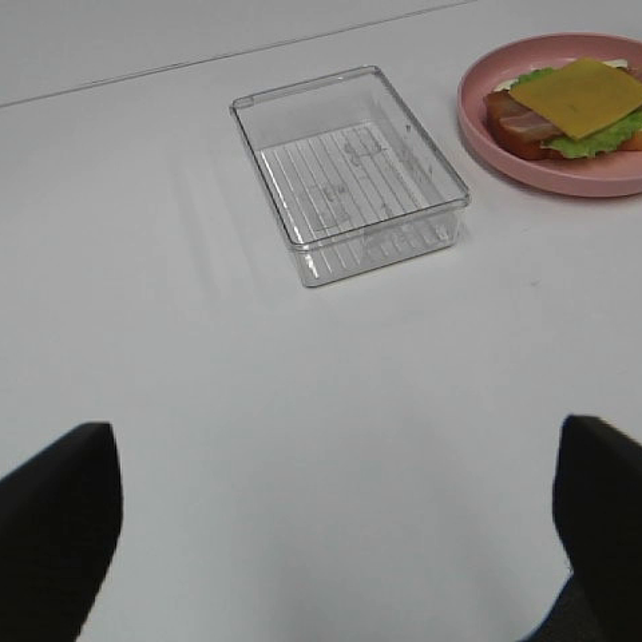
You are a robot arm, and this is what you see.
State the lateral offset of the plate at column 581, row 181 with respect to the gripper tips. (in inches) right 7.5 inches
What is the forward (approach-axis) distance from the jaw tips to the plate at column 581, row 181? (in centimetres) about 39.3 centimetres
